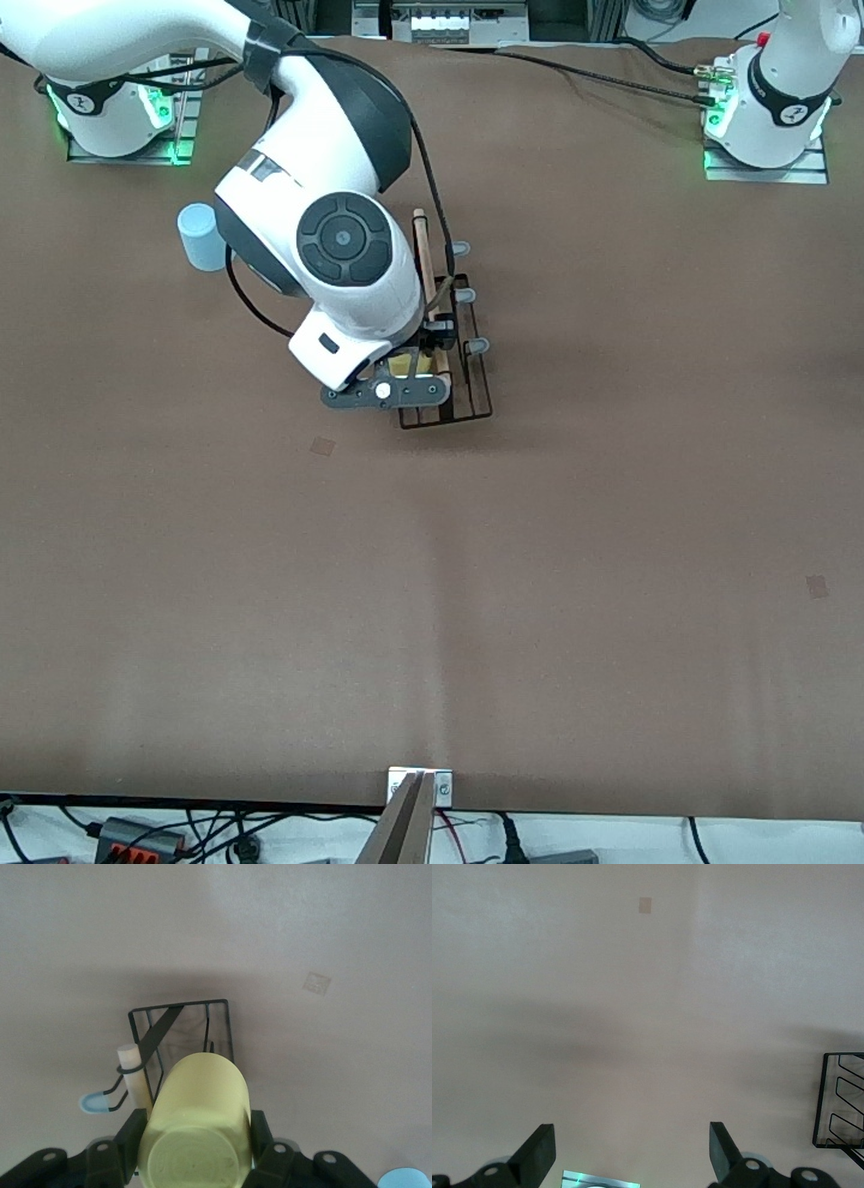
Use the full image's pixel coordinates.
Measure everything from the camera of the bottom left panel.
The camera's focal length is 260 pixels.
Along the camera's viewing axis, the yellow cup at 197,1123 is 12 cm out.
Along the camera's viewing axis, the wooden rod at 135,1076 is 18 cm out.
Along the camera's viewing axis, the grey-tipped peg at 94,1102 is 22 cm out.
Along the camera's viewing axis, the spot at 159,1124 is 13 cm out.
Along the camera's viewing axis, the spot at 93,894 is 31 cm out.
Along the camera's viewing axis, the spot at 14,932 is 33 cm out.
